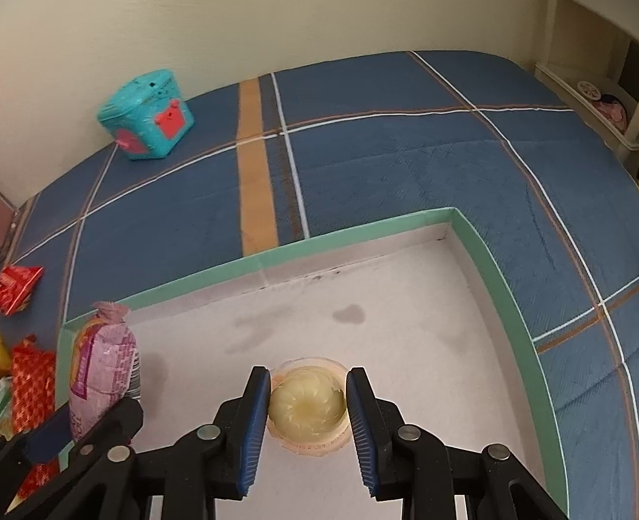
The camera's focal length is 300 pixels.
The distance between the lens and the surface at <309, 43> is 33.2 centimetres.
For the surface at <145, 157> versus the surface at <353, 265>, the deeper object is the surface at <145, 157>.
Judging by eye, the surface at <82, 382> is 10.0 centimetres from the camera.
The extra depth of the surface at <187, 171> over the surface at <420, 160> is 3.5 centimetres.
A straight line from the surface at <187, 171> to the surface at <82, 382> would be 21.7 centimetres long.
The z-distance from the camera to the surface at <476, 67> is 32.4 centimetres.
The estimated distance from the surface at <476, 67> to the surface at <309, 43> is 23.0 centimetres.
